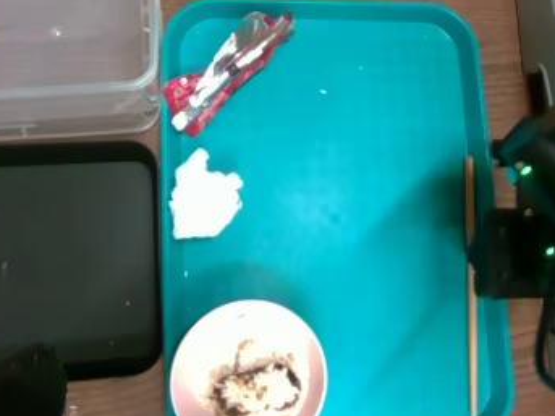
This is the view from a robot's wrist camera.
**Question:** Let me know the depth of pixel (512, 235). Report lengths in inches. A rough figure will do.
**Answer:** 14

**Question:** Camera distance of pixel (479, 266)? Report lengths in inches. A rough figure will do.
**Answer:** 15

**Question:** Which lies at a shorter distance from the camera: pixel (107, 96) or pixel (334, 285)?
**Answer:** pixel (107, 96)

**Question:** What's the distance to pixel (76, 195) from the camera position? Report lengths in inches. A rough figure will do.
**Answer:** 18

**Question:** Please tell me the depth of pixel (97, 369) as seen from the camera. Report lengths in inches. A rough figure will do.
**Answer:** 18

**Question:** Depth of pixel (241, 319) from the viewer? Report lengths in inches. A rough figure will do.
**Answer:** 17

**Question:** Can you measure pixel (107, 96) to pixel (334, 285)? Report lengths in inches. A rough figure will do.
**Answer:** 10

